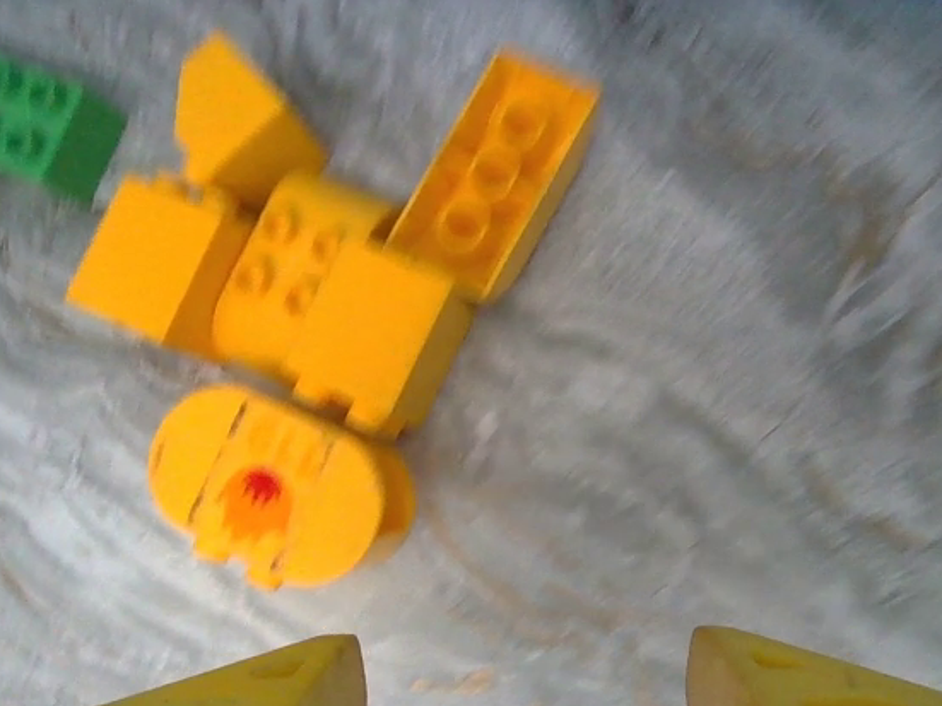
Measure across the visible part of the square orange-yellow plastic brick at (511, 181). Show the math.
Real span ≈ 3.5 cm
Opposite edges: (444, 142), (556, 207)
Span in the image = sqrt((556 - 444)^2 + (207 - 142)^2) = 129 px
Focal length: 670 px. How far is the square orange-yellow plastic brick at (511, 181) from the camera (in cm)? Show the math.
Depth = focal length * real span / span in the image = 670 * 3.5 / 129 = 18.2 cm
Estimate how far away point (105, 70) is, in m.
0.22
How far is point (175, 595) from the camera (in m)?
0.19
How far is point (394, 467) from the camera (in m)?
0.18
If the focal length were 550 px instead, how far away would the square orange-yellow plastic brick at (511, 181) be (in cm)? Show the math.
Depth = focal length * real span / span in the image = 550 * 3.5 / 129 = 14.9 cm
